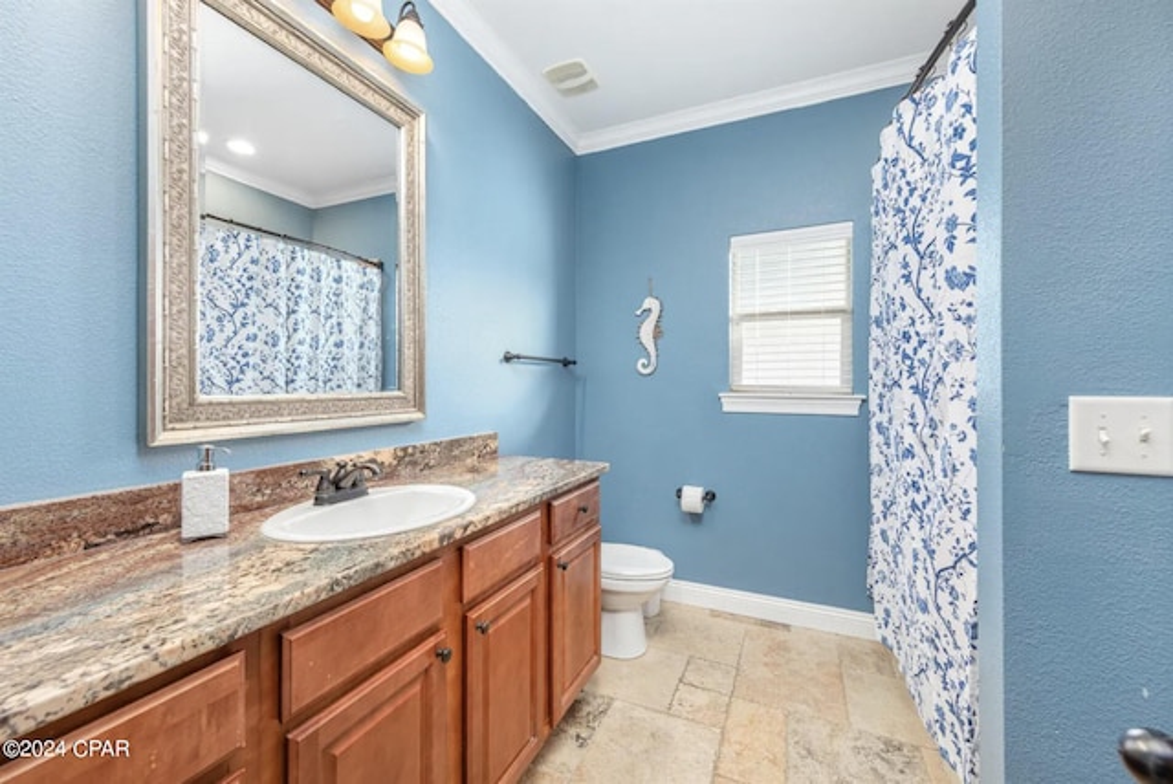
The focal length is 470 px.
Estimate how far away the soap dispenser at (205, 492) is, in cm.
94.3
